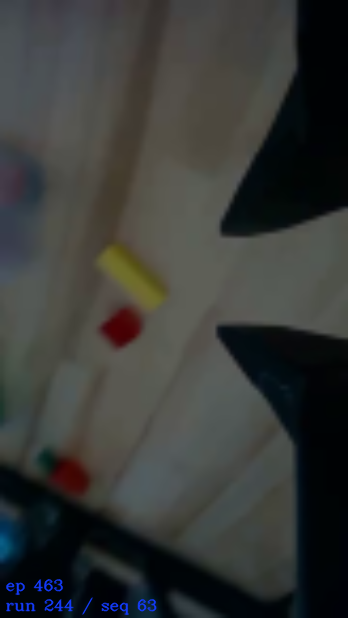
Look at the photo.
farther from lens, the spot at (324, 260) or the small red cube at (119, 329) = small red cube at (119, 329)
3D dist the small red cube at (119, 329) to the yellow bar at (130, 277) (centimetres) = 6
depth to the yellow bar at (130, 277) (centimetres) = 30
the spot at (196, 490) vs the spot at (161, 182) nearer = spot at (161, 182)
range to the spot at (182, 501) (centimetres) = 47
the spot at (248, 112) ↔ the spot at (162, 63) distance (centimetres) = 7
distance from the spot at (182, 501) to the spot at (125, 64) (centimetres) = 53
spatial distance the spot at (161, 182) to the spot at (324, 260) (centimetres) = 15
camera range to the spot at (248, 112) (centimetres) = 23
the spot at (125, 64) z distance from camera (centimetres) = 24
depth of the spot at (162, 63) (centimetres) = 23
